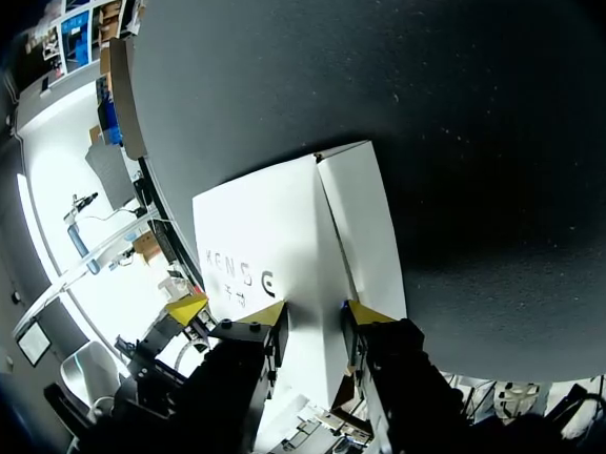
Prompt: Quick one: depth of the spot at (438,258)? Use centimetres. A rough figure will do. Digits only.
Response: 11

Prompt: Work out how far the box at pixel (274,256) is from the camera's viewpoint. Use centimetres. A rough figure will do. Digits only.
Response: 12

Prompt: How do the spot at (343,231) and the spot at (160,281) compare, which is closer to the camera?
Response: spot at (343,231)

Prompt: Let me know the depth of the spot at (413,167). Use centimetres. A rough figure will do. Digits only.
Response: 9

Prompt: From the camera, how far is the spot at (315,255)? Use centimetres. A rough figure will do. Digits only.
Response: 10

Prompt: depth of the spot at (347,164)
Use centimetres. A rough figure will do. Digits only.
Response: 9

Prompt: Estimate the distance that separates the spot at (438,258) and the spot at (413,167). Use centimetres. A rough figure will do. Digits only.
Response: 5

Prompt: how far away is the spot at (436,262) from the camera in this shot
Use centimetres. A rough figure will do. Digits only.
Response: 11

